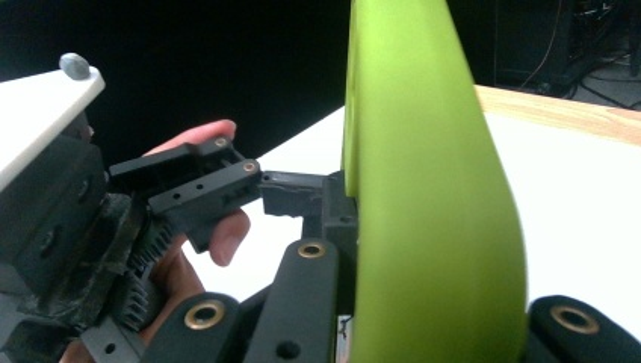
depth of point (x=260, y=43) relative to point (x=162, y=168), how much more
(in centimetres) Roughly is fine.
90 cm

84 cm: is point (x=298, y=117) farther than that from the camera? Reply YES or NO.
YES

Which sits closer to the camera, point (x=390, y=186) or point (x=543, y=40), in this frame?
Point (x=390, y=186)

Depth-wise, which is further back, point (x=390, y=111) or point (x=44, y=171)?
Point (x=44, y=171)

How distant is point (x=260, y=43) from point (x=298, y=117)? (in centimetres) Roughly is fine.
29 cm

